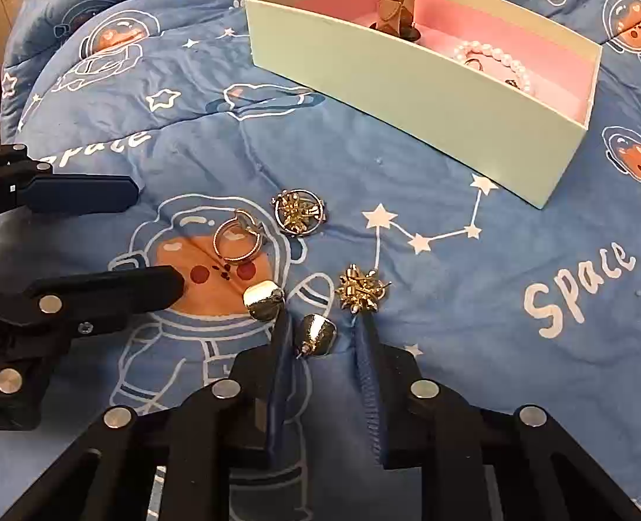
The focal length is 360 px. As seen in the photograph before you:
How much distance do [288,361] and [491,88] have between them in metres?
0.126

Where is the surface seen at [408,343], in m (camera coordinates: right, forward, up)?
(0.030, 0.117, -0.028)

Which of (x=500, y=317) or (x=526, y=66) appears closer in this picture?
(x=500, y=317)

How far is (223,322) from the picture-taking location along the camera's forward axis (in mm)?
119

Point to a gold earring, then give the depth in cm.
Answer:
[317,335], 11.7 cm

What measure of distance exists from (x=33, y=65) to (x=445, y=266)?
41.7cm

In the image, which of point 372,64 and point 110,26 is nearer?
point 372,64

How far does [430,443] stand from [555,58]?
0.268 meters

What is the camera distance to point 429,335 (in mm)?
119

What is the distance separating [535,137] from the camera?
0.122 m

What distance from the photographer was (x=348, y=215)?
0.474 feet

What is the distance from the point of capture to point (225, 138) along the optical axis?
170 millimetres

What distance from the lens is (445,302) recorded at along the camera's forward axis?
12.5cm

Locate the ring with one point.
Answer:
(238, 239)

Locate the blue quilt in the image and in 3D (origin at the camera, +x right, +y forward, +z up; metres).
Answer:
[499, 318], at (0.065, 0.120, -0.022)

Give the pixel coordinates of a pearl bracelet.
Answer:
(493, 57)

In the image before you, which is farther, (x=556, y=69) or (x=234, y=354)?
(x=556, y=69)

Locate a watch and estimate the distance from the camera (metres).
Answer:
(396, 2), 0.187 metres

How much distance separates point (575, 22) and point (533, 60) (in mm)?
93

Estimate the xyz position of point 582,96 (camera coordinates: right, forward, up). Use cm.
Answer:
(19.7, 19.6, 11.7)

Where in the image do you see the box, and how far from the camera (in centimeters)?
(417,95), 15.0 centimeters

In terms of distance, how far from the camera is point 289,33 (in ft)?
0.563

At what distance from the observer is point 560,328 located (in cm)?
11.5
